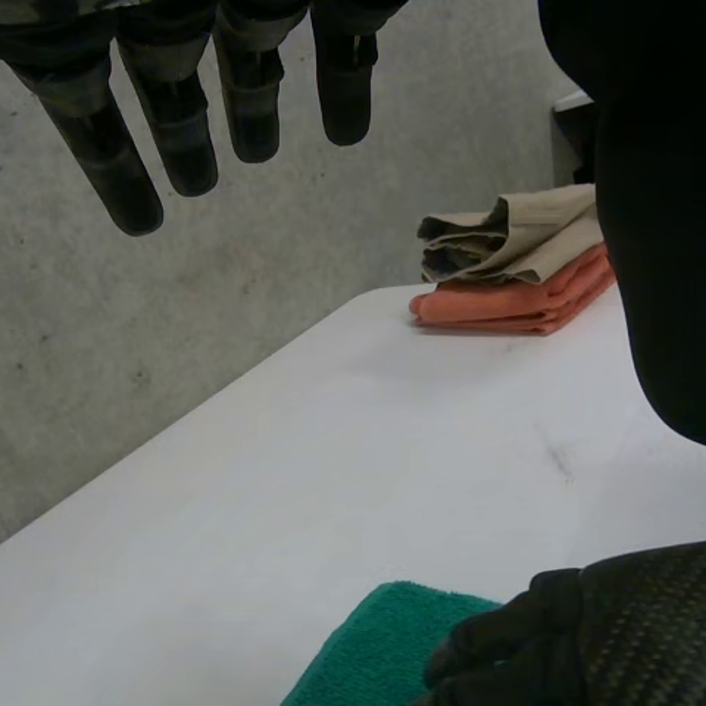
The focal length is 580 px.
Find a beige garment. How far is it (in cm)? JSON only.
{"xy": [505, 243], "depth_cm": 59.8}
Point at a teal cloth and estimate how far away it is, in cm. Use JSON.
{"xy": [371, 662], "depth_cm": 28.2}
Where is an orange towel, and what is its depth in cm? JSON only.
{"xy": [518, 308], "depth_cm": 60.7}
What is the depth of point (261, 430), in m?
0.627
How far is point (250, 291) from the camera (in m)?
0.841
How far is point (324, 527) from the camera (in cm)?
43.2
